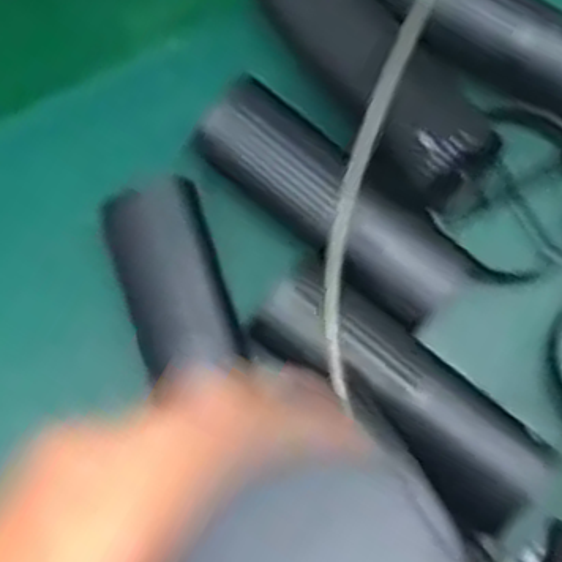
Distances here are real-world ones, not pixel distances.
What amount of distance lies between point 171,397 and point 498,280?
0.406 metres

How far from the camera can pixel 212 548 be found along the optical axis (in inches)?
8.90

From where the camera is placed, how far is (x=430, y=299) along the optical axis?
58.3 cm

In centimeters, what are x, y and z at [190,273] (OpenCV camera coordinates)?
(-4.8, -0.4, 57.4)

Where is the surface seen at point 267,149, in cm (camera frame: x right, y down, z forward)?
(-0.7, -7.2, 58.8)

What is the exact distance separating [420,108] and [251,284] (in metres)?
0.133

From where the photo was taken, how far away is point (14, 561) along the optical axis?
0.249 metres

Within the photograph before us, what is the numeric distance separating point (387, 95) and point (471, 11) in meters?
0.102

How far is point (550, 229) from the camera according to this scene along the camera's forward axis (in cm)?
62.0

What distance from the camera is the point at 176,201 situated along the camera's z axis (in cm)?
57.3

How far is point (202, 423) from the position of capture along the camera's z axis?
0.237 metres

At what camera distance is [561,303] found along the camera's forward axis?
617 millimetres

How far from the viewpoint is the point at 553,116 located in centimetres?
60.8

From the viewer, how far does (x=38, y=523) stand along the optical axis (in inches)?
9.70

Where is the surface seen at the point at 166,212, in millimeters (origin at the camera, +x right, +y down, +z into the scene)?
(-60, -36, 571)
